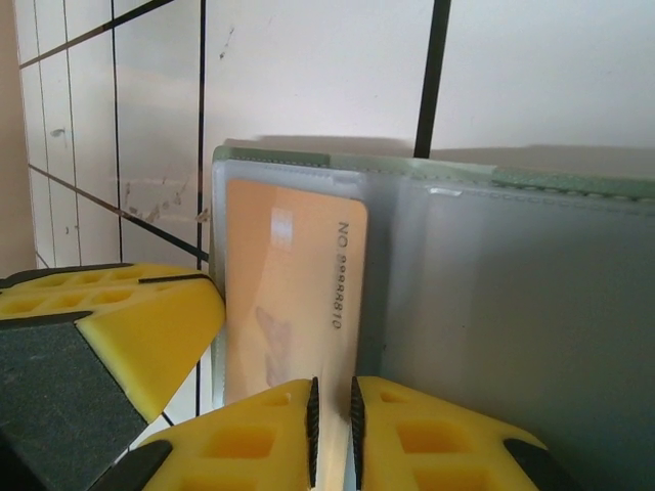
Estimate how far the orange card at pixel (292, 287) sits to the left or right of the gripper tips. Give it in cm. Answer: left by 1.1
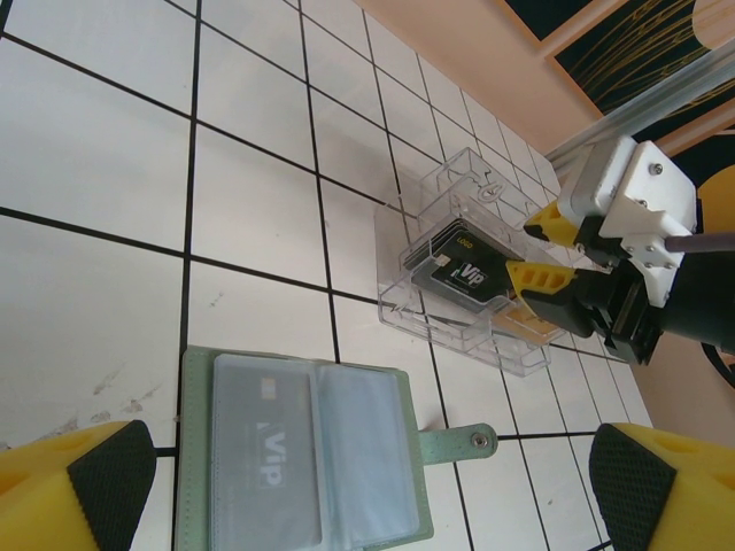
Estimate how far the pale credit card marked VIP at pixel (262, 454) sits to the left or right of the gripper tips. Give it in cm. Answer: left by 5.2
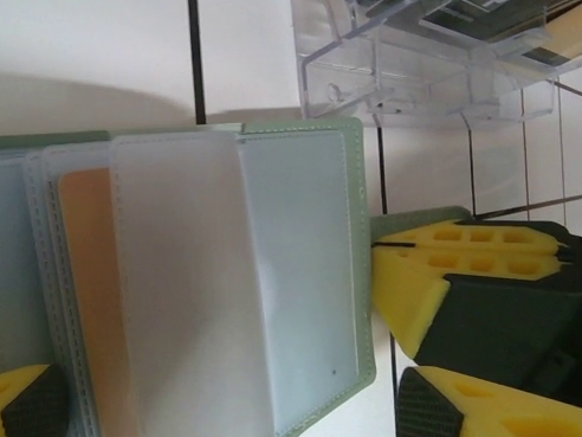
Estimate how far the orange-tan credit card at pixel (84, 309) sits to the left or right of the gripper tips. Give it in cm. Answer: left by 2.9
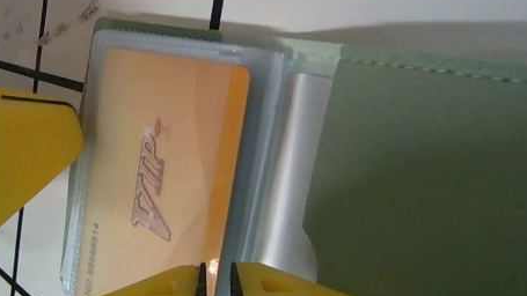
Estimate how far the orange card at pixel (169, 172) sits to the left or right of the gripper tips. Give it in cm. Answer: left by 1.3
